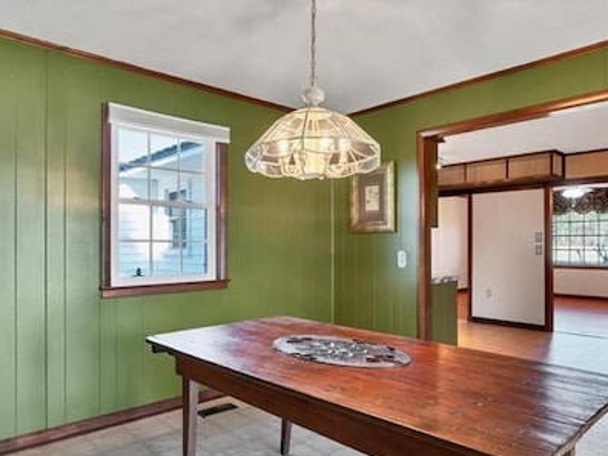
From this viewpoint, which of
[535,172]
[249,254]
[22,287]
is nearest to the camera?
[22,287]

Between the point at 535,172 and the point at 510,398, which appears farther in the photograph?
the point at 535,172

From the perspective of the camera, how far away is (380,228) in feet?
13.5

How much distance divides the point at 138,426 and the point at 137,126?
2.04 metres

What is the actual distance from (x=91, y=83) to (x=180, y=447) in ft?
7.80

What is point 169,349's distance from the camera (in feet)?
7.06

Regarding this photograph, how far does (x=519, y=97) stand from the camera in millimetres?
3217

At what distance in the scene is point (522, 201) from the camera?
6634 millimetres

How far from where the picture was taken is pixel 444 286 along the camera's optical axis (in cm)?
454

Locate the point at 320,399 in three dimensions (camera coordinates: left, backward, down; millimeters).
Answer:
(-54, -1473, 551)

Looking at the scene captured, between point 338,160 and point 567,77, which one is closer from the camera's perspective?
point 338,160

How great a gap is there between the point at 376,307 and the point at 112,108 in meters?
2.64

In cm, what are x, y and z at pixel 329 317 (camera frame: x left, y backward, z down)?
(-25, -451, 87)

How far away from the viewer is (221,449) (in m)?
2.75

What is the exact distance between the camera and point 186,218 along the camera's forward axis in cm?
364

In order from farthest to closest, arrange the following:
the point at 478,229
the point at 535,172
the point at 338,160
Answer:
1. the point at 478,229
2. the point at 535,172
3. the point at 338,160

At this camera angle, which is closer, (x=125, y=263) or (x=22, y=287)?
(x=22, y=287)

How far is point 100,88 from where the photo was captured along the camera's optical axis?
315 cm

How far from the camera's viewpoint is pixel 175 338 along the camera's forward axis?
232 cm

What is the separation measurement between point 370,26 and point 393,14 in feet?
0.59

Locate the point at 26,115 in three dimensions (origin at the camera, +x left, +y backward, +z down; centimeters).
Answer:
(166, -286, -67)

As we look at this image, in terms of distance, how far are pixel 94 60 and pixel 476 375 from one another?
9.72 feet

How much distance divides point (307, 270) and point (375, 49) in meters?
2.10
